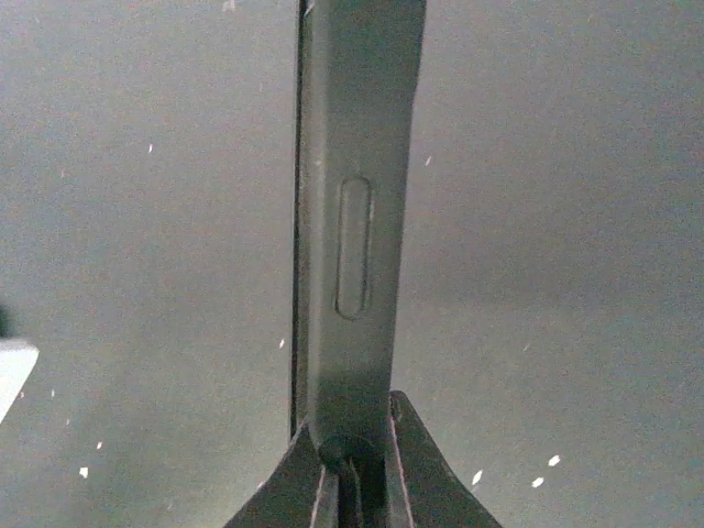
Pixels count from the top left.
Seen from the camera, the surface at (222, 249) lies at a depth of 12.3 inches.
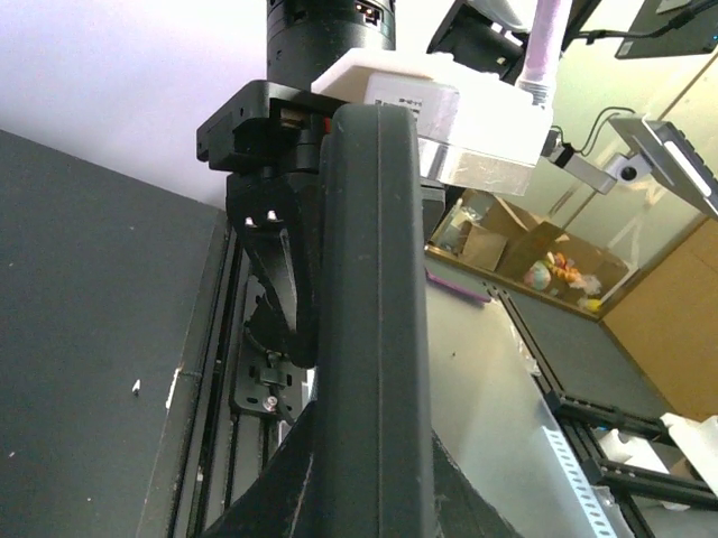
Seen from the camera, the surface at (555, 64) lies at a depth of 5.2 inches.
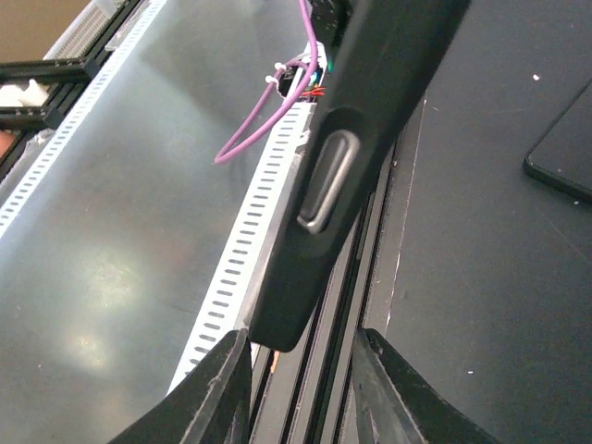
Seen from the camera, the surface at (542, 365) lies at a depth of 10.0 inches.
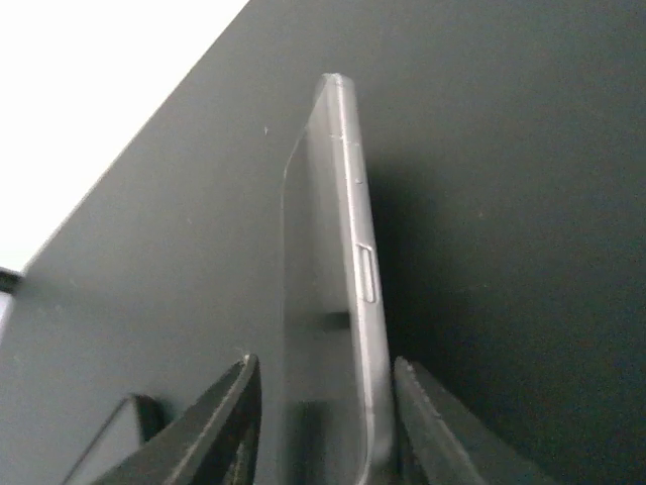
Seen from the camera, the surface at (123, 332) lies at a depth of 11.4 inches.
